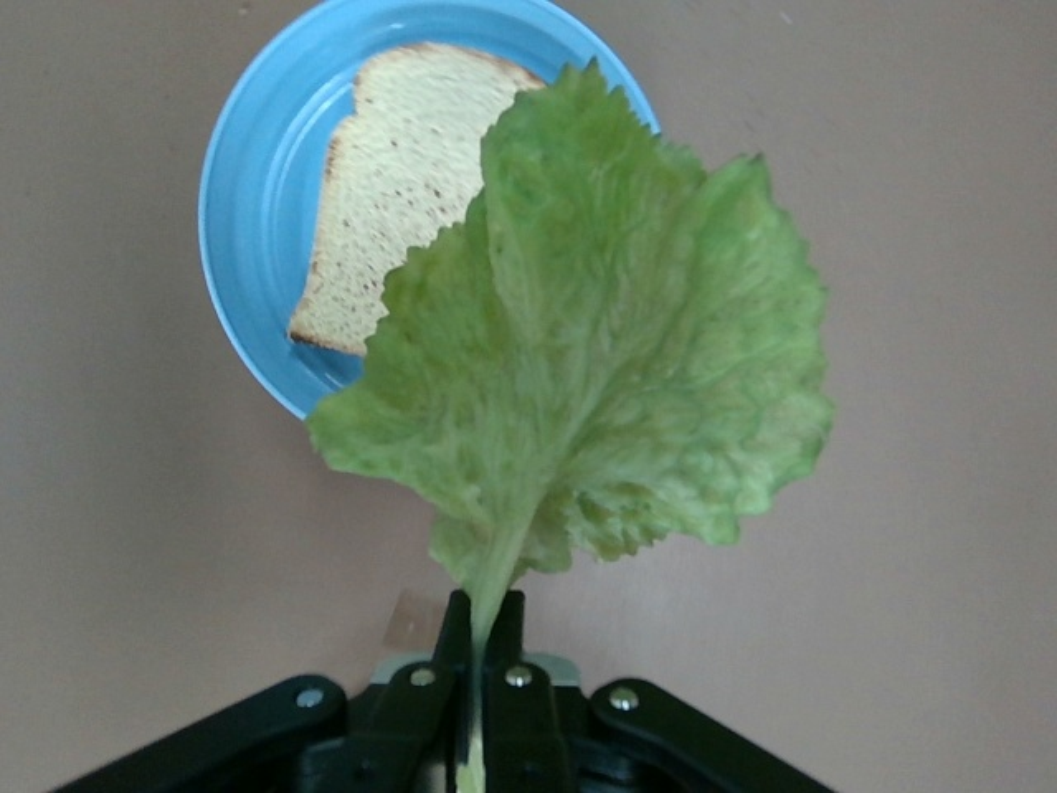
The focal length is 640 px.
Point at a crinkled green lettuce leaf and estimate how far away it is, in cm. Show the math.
Location: (597, 362)
Edge pixels: (421, 493), (770, 196)
Size in the image = sqrt((770 - 421)^2 + (493 - 196)^2) = 458 px
Physical size: about 10.1 cm
Depth = focal length * physical size / size in the image = 640 * 10.1 / 458 = 14.1 cm
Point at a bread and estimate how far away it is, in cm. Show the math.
Location: (402, 174)
Edge pixels: (297, 339), (467, 48)
Size in the image = sqrt((467 - 297)^2 + (339 - 48)^2) = 337 px
Physical size: about 13.9 cm
Depth = focal length * physical size / size in the image = 640 * 13.9 / 337 = 26.4 cm
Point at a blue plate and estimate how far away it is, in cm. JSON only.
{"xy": [261, 172], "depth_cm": 27.1}
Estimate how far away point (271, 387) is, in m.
0.268
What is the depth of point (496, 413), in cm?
13.9
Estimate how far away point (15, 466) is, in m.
0.304
